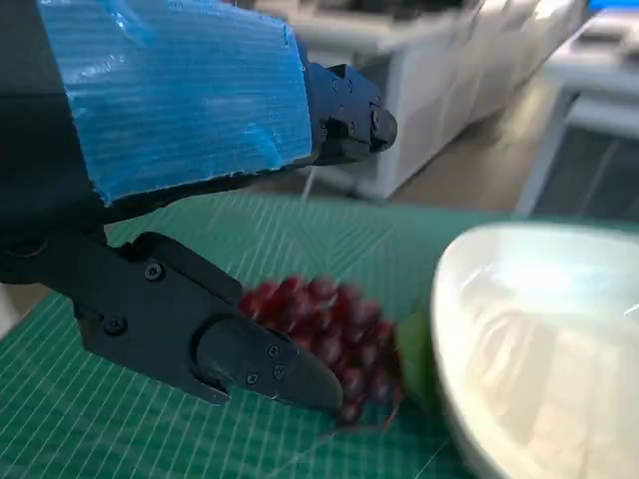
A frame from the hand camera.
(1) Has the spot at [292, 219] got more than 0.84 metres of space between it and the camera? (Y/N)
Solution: N.
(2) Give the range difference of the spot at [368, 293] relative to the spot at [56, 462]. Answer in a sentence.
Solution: Seen from the camera, the spot at [368, 293] lies further off than the spot at [56, 462] by about 0.116 metres.
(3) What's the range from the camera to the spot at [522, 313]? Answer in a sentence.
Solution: From the viewpoint of this photo, the spot at [522, 313] is 0.306 metres away.
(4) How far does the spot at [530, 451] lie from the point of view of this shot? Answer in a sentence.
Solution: The spot at [530, 451] sits 0.223 metres from the camera.
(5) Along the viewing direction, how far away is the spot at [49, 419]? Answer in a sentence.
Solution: In this image, the depth of the spot at [49, 419] is roughly 0.235 metres.
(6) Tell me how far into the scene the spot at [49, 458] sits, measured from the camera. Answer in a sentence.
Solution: The picture puts the spot at [49, 458] at a depth of 0.218 metres.
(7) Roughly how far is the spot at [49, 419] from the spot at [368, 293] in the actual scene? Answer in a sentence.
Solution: The vector from the spot at [49, 419] to the spot at [368, 293] has a length of 0.237 metres.
